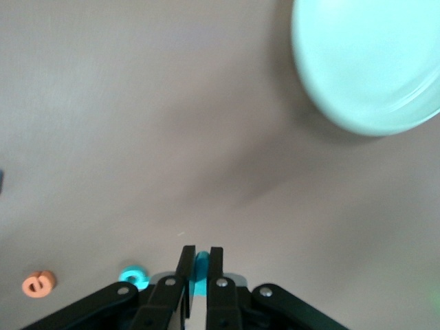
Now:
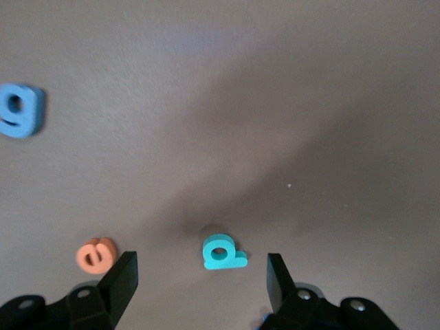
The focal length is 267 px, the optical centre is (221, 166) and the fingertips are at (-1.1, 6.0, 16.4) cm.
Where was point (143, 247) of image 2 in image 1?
[77, 277]
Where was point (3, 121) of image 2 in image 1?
out of view
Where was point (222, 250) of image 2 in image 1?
[133, 277]
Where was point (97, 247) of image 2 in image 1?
[40, 278]
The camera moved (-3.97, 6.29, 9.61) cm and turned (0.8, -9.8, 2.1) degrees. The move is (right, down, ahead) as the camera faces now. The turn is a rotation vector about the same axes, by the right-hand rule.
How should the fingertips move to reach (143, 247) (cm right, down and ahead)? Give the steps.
Match in image 1: (77, 277)
Lens distortion: small, but the parallax is too slight for a reliable depth
Estimated depth ≈ 19.7 cm
Right of the camera = (x - centre x) * depth / focal length = (143 - 221) * 19.7 / 267 = -5.8 cm
Down from the camera = (y - centre y) * depth / focal length = (247 - 166) * 19.7 / 267 = 6.0 cm
From the fingertips = (right, down, depth) - fingertips = (-5.8, 6.0, 19.7) - (-1.1, 6.0, 16.4) = (-4.7, 0.0, 3.3) cm
Between the fingers? no
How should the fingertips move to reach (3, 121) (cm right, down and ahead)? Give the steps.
Match in image 1: out of view, so can't triangulate
Estimated depth ≈ 16.7 cm
Right of the camera ≈ -13.8 cm
Down from the camera ≈ -2.8 cm
From the fingertips = (right, down, depth) - fingertips = (-13.8, -2.8, 16.7) - (-1.1, 6.0, 16.4) = (-12.7, -8.8, 0.3) cm
Between the fingers? no
